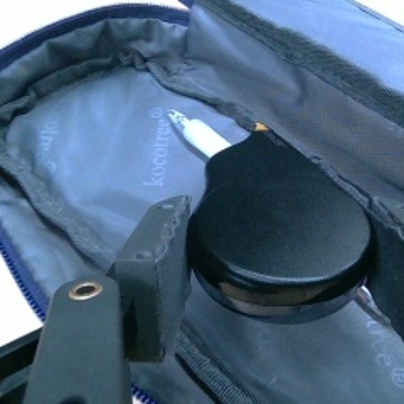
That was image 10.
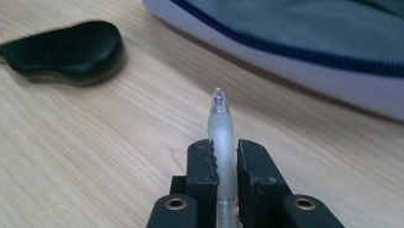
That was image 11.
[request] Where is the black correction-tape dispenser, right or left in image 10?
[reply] Right.
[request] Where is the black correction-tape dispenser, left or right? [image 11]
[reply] Left.
